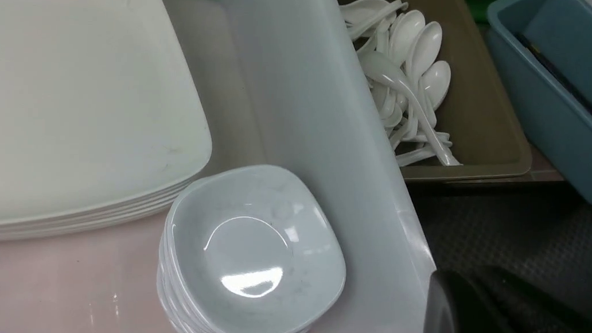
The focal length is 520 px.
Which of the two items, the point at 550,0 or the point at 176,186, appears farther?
the point at 550,0

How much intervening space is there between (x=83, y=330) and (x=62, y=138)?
15.1 centimetres

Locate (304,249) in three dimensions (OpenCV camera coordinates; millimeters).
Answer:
(7, 65, 406)

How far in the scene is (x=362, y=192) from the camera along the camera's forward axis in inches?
15.45

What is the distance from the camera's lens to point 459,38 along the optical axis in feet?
2.09

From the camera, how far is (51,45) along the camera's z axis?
43.7cm

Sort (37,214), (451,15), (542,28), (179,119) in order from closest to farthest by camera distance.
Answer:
1. (37,214)
2. (179,119)
3. (451,15)
4. (542,28)

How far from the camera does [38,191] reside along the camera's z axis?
36.9cm

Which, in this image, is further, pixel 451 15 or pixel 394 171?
pixel 451 15

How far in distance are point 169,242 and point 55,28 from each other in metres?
0.23

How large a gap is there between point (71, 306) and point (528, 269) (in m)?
0.49

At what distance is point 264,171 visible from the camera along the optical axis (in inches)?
15.91

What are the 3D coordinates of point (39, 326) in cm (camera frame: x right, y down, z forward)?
(-18.7, 11.7, 37.1)

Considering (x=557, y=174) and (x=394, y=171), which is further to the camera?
(x=557, y=174)

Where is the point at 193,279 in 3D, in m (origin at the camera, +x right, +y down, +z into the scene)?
(-0.072, 0.079, 0.360)

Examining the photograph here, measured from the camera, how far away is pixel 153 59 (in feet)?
1.48

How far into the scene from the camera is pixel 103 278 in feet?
1.33

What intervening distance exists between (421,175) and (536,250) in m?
0.23

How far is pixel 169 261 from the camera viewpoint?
35.9 cm

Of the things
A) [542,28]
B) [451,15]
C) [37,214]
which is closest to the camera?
[37,214]

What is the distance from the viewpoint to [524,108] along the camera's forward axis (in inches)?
27.31

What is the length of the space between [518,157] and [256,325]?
1.175 feet

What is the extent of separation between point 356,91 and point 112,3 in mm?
230
